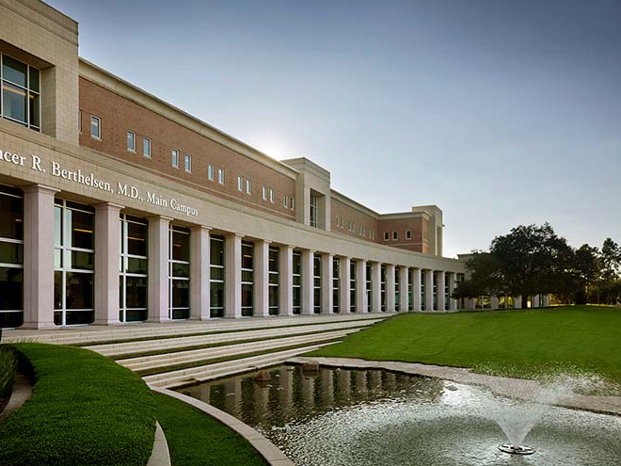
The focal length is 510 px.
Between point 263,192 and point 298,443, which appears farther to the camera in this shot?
point 263,192

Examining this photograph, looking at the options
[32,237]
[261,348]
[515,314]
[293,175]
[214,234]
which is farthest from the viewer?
[293,175]

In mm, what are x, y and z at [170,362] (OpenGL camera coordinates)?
(-5773, -5375, -21226)

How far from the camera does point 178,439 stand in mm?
10348

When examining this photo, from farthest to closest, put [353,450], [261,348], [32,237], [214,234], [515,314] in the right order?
1. [515,314]
2. [214,234]
3. [261,348]
4. [32,237]
5. [353,450]

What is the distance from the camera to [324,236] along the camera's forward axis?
51575mm

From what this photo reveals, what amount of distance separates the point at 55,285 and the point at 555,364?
24103 millimetres

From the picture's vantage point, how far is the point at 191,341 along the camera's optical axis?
2487cm

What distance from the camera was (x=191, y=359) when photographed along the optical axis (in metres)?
22.3

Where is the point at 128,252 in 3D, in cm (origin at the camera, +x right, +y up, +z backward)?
(-1063, -116, -3006)

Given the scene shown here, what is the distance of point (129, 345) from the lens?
21549mm

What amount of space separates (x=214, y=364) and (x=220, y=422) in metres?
10.3

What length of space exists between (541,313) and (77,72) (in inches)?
1630

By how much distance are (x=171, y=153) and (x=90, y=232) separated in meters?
12.7

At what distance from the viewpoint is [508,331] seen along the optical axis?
35.8 metres

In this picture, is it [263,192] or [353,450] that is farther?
[263,192]

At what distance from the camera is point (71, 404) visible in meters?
7.69

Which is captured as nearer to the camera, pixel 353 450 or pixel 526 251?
pixel 353 450

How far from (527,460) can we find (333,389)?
9.04 meters

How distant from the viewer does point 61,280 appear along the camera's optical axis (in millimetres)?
25323

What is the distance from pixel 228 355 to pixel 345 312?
3258cm

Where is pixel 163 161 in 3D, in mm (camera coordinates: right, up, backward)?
(-10785, 5245, -37644)

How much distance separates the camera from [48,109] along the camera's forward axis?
2619cm
